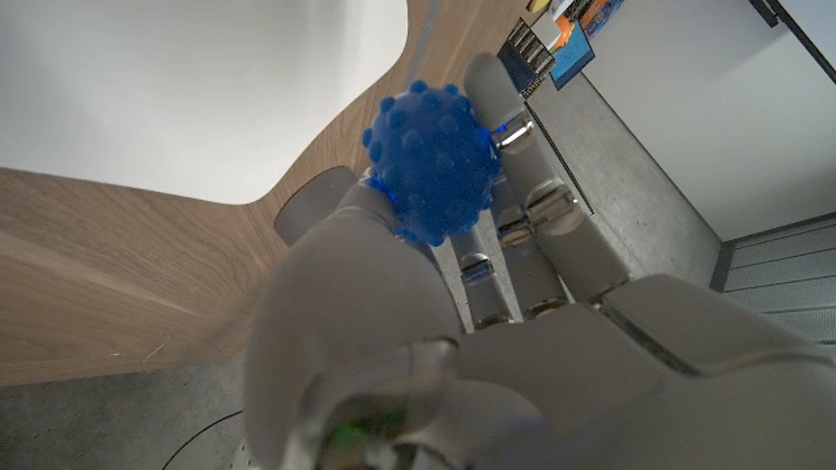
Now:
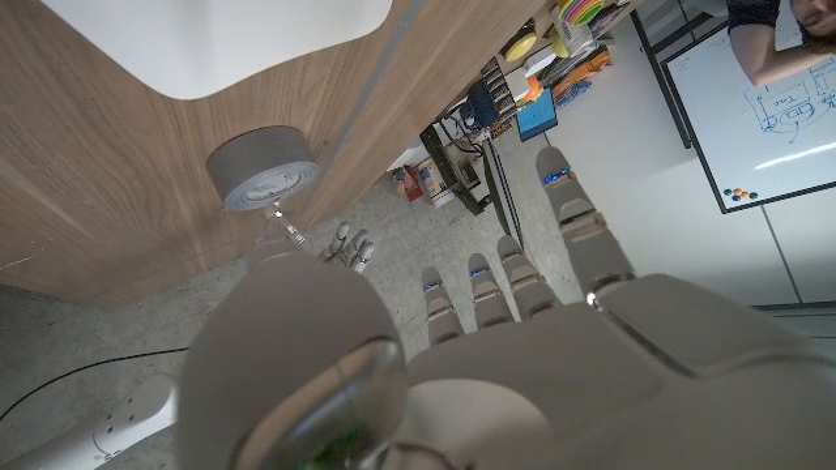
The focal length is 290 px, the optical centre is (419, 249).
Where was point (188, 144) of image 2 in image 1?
[257, 216]
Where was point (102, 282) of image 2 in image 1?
[214, 345]
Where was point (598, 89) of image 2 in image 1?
[635, 1]
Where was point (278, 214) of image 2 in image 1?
hidden
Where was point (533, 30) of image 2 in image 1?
out of view
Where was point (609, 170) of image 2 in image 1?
[669, 86]
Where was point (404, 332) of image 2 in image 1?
hidden
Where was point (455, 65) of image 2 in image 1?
[482, 43]
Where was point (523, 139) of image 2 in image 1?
[558, 86]
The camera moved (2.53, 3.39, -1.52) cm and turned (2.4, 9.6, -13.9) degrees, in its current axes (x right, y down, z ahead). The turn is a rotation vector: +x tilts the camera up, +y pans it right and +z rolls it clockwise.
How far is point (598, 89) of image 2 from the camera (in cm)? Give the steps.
Same point in image 1: (635, 1)
Lens distortion: small, but non-square pixels can throw off triangulation
Estimated depth ~ 187.1 cm
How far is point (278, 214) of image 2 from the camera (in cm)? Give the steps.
Same point in image 1: hidden, so can't triangulate
Estimated depth ~ 71.2 cm
